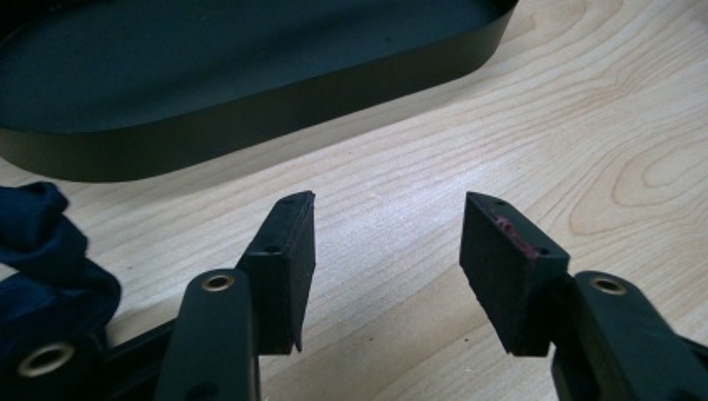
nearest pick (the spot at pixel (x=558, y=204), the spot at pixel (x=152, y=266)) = the spot at pixel (x=152, y=266)
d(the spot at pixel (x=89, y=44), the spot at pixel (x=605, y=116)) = 27.8 cm
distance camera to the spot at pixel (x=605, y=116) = 19.1 cm
